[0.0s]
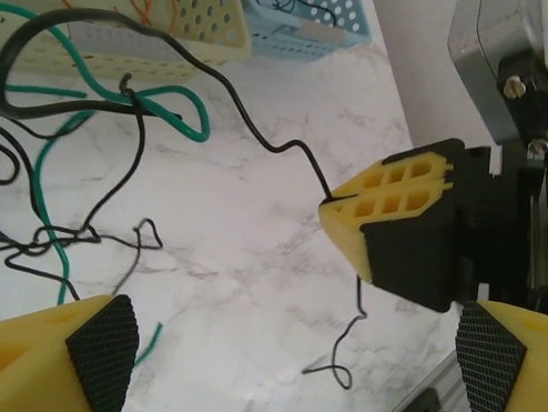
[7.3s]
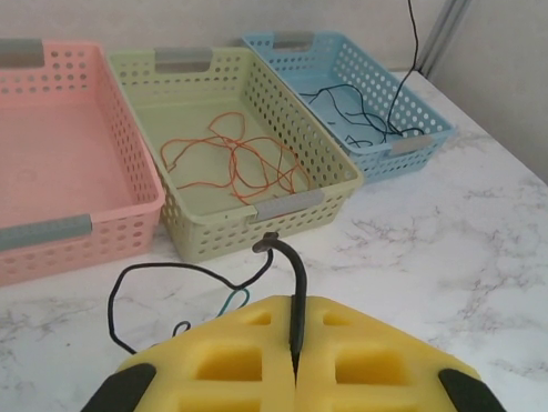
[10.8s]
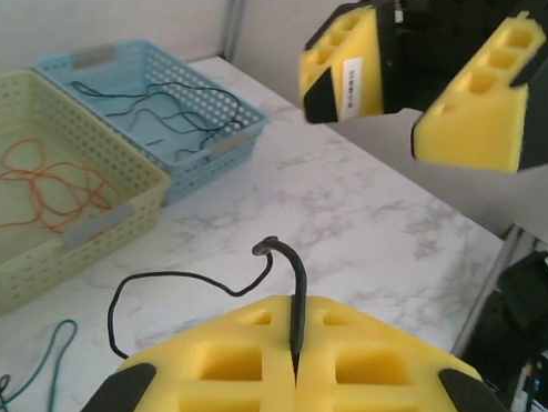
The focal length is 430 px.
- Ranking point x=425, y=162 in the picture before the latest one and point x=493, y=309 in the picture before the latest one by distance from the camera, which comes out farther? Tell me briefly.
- The farther one is point x=425, y=162 in the picture before the latest one.
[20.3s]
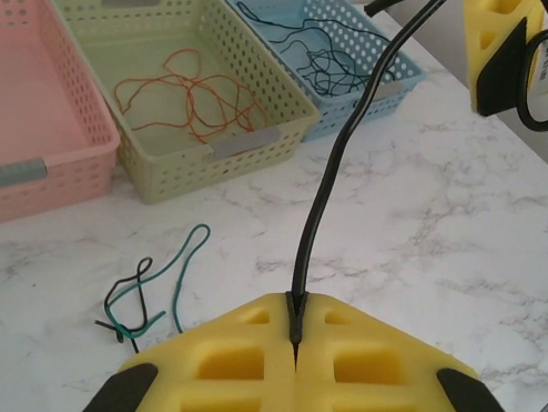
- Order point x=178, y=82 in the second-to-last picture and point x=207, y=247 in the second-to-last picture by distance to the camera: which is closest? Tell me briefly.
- Point x=207, y=247 in the second-to-last picture is closer.
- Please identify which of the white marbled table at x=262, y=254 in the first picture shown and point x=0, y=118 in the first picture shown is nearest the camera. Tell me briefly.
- Should be point x=0, y=118 in the first picture shown.
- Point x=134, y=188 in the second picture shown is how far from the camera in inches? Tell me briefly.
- I'd estimate 18.5 inches.
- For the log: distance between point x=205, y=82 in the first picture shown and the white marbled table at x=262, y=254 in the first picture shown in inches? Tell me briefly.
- roughly 6.7 inches
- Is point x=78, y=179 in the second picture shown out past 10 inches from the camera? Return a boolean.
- true
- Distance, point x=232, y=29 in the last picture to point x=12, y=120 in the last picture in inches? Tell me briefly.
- Close to 11.2 inches.
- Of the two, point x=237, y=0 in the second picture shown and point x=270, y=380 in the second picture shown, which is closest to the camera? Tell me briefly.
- Point x=270, y=380 in the second picture shown is nearer the lens.
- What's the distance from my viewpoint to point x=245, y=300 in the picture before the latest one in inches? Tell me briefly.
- Estimated at 20.3 inches.
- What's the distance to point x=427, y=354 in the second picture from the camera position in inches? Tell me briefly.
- About 2.7 inches.
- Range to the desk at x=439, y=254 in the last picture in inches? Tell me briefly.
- I'd estimate 20.4 inches.
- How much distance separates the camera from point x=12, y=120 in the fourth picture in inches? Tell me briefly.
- Depth: 18.4 inches.
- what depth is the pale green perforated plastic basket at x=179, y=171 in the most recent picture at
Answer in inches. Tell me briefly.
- That's 16.7 inches.
